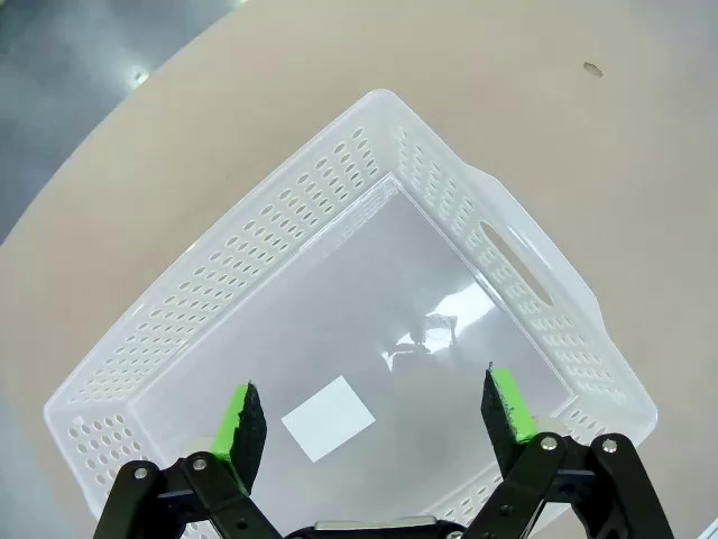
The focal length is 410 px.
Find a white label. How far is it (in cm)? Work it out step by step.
Pixel: (328, 419)
Endpoints: (311, 396), (344, 443)
Apparent span = √((344 − 311)² + (443 − 396)²) = 57 px
Real span ≈ 3.6 cm
Depth = focal length × real span / apparent span = 410 × 3.6 / 57 = 25.9 cm
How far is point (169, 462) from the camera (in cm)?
25.5
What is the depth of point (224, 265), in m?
0.215
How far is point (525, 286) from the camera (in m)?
0.199
